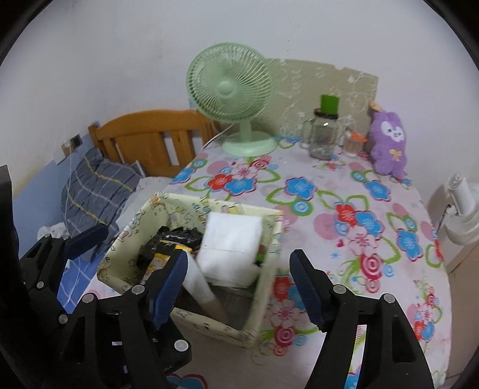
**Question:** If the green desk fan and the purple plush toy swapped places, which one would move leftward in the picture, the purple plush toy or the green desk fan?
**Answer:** the purple plush toy

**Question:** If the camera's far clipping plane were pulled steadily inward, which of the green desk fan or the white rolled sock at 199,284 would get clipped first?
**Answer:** the green desk fan

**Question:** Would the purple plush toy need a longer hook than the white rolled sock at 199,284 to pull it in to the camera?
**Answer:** yes

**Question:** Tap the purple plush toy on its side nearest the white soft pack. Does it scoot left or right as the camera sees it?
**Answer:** right

